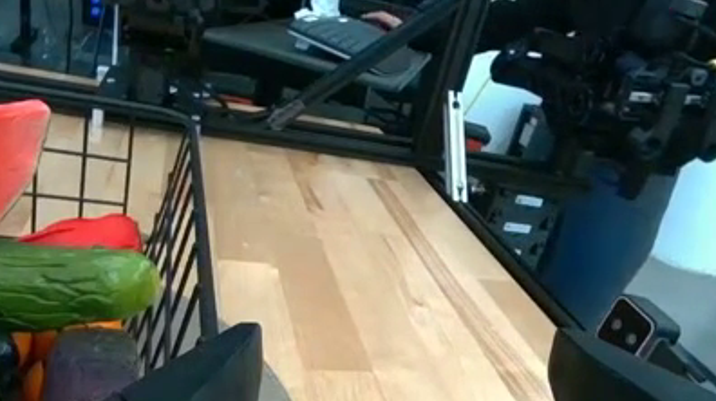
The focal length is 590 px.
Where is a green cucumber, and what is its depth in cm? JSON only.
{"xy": [47, 288], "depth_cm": 25.0}
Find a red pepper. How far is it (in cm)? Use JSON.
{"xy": [111, 230], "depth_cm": 33.9}
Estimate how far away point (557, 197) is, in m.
0.906
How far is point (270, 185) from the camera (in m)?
0.652
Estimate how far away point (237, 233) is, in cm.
52.0
